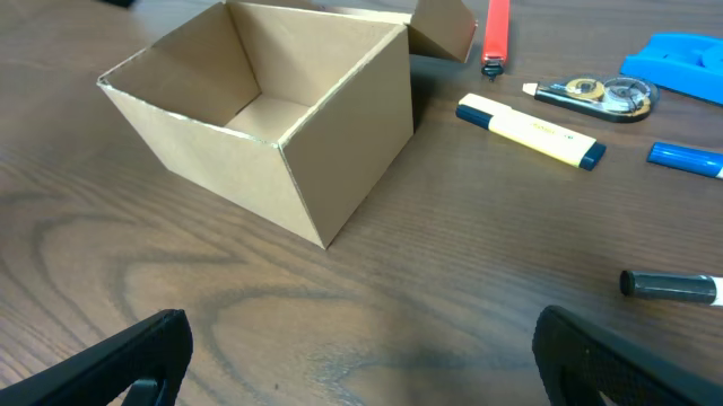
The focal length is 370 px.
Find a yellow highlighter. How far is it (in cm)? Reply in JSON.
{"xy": [568, 146], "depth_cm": 26.6}
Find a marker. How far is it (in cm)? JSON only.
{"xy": [696, 161], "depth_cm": 24.1}
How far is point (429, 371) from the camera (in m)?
0.198
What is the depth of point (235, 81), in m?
0.384
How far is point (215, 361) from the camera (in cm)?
22.1
